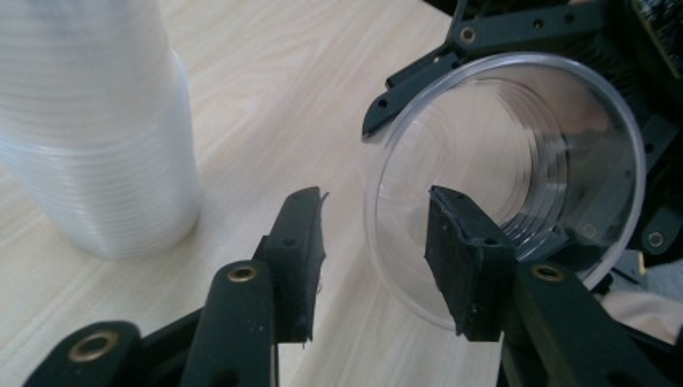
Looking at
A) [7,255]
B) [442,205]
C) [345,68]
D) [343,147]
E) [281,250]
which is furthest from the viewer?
[345,68]

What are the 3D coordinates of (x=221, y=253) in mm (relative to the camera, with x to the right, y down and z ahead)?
(-69, 35, 202)

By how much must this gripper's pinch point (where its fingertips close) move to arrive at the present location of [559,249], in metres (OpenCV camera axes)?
(0.072, 0.013, 0.017)

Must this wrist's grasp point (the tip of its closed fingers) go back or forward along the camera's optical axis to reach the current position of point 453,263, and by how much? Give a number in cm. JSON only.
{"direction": "back", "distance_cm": 2.9}

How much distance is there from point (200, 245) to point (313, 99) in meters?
0.155

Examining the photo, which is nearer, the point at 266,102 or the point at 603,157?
the point at 603,157

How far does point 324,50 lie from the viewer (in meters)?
0.334

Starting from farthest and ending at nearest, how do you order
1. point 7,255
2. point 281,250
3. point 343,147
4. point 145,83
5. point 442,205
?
point 343,147 > point 7,255 > point 145,83 > point 442,205 > point 281,250

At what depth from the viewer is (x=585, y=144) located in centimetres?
12.2

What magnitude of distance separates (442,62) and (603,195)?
71 millimetres

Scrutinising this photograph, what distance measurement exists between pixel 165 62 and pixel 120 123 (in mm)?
27

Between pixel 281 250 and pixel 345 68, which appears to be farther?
pixel 345 68

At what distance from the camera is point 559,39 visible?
11.4cm

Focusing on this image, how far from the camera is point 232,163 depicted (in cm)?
23.7

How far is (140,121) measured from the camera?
122 mm

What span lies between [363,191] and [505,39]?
0.508 ft

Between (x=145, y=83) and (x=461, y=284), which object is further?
(x=145, y=83)

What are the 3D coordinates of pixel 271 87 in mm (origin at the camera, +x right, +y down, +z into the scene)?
(-58, -87, 287)

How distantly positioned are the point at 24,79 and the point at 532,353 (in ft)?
0.458

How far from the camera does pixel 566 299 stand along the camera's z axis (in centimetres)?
6.1

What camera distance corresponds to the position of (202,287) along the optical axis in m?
0.189

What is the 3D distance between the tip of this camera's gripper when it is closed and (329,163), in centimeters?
15.1

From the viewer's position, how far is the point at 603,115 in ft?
0.384

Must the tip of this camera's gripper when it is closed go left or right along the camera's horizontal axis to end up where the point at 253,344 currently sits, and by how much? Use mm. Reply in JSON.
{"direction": "left", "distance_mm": 23}

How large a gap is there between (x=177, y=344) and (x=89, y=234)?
12.8 centimetres

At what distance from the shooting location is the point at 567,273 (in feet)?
0.222

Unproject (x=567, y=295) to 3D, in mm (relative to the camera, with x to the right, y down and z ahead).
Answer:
(40, 18, 62)
